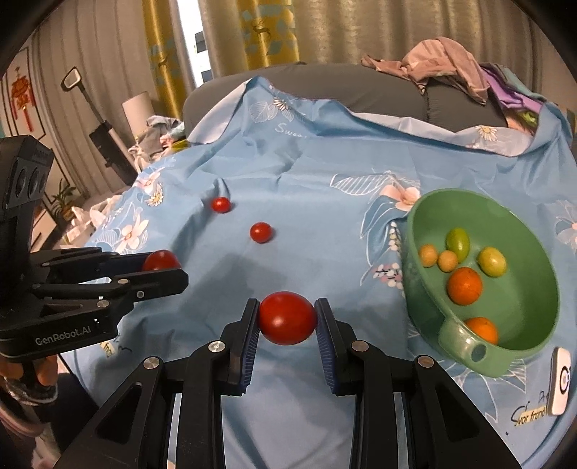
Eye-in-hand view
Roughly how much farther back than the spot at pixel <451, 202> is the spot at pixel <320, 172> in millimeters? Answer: 128 millimetres
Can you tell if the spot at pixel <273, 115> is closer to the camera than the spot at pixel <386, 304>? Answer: No
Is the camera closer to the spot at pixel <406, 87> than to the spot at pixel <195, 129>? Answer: Yes
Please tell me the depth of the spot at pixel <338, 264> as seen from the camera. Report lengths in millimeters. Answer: 252 millimetres
